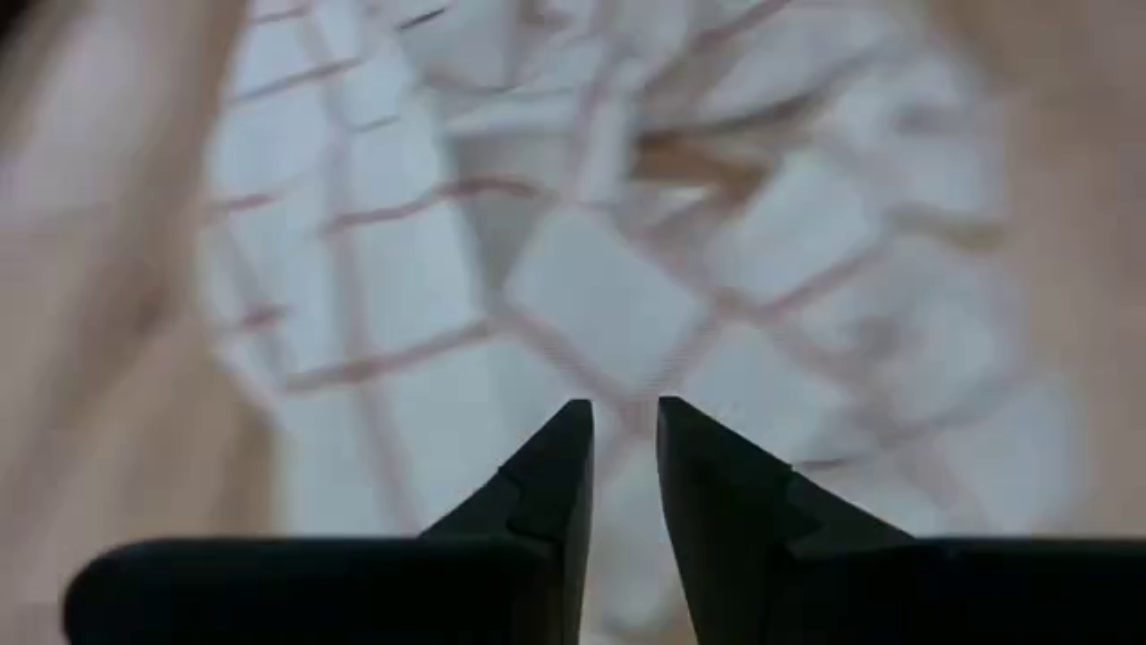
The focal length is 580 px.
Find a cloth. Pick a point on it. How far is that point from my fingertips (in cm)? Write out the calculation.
Where the fingertips would meet: at (631, 430), depth ≈ 11.0 cm
Cloth: at (615, 203), depth ≈ 24.7 cm
Ahead = object depth - fingertip depth = 24.7 - 11.0 = 13.7 cm
Right of the fingertips ≈ 0.6 cm
Down from the fingertips ≈ -7.2 cm
Straight-line distance = sqrt(ahead^2 + right^2 + down^2) = sqrt(13.7^2 + 0.6^2 + (-7.2)^2) = 15.5 cm
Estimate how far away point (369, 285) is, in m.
0.24
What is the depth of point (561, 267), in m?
0.24
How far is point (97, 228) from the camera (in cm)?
28.0
